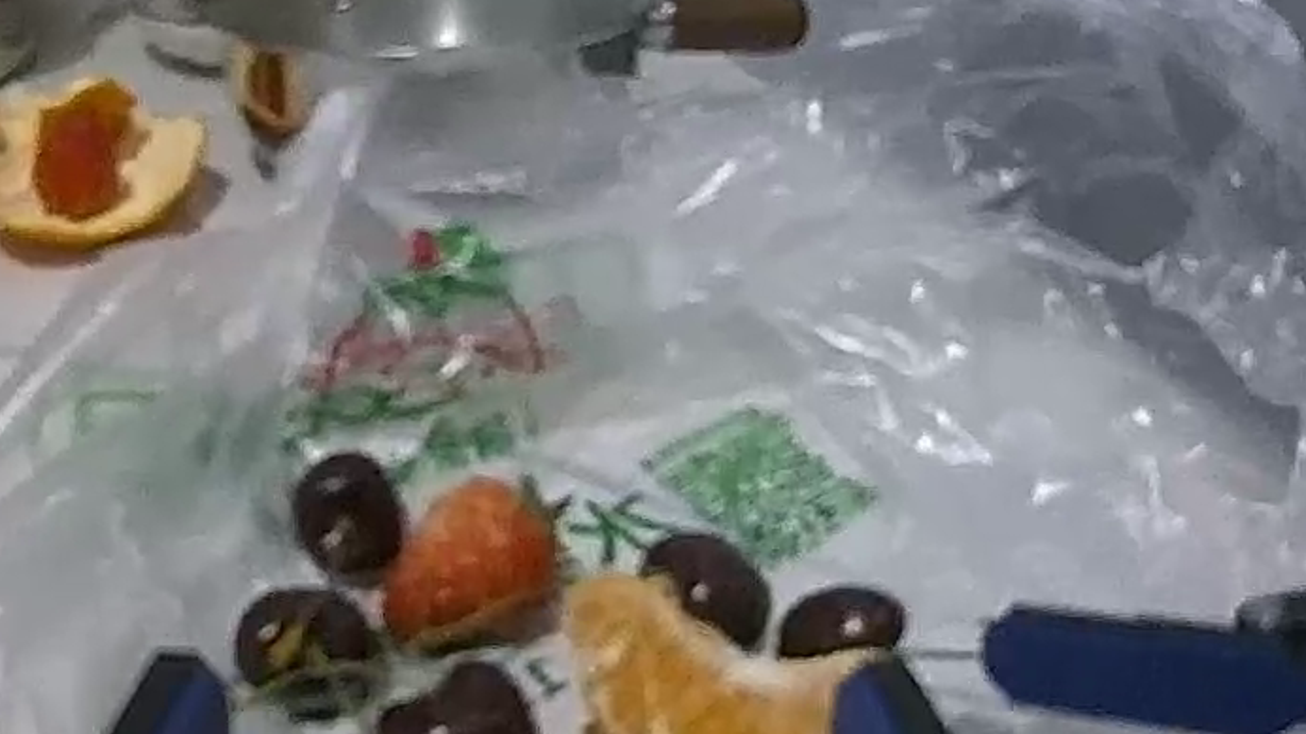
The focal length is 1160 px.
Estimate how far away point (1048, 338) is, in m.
0.29
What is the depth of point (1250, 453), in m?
0.25
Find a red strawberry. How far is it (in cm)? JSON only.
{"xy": [472, 572], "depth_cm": 22.6}
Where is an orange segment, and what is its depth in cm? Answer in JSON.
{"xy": [703, 725], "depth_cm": 19.8}
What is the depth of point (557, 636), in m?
0.24
